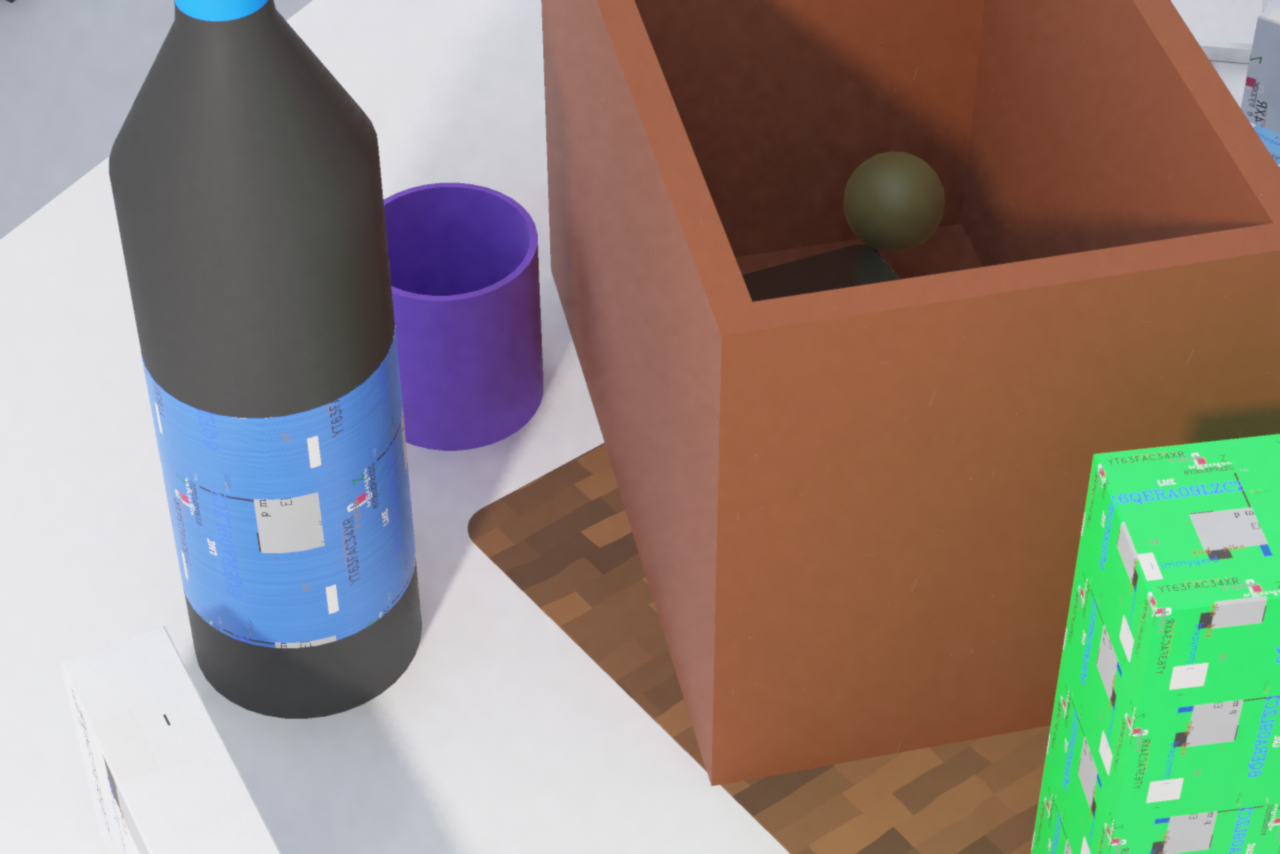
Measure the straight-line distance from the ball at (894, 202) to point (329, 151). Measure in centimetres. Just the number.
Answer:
33.4
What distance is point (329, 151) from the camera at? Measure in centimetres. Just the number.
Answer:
84.2
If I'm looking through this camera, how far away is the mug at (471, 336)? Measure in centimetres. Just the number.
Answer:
105.8
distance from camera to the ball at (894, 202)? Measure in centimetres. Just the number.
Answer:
110.6
